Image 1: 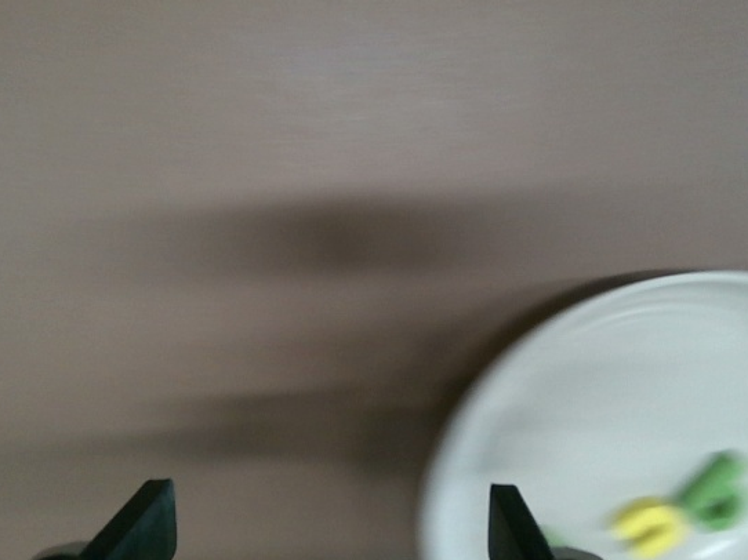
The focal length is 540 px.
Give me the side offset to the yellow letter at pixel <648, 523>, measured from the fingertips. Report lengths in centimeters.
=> Right: 12.8 cm.
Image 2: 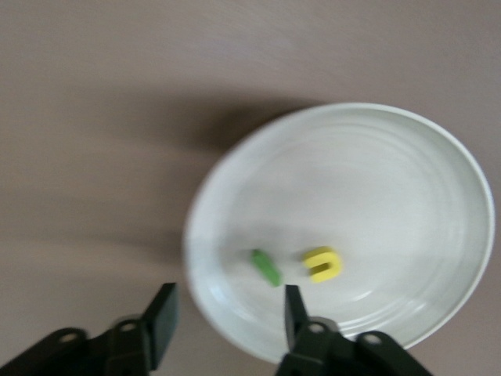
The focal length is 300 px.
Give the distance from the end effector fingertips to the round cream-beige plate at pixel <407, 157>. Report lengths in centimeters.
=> 13.9 cm.
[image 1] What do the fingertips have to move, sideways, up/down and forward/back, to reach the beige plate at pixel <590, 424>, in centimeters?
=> Right: 10.2 cm, up: 0.2 cm, forward: 5.6 cm.
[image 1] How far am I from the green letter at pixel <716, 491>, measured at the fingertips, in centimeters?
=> 16.8 cm.
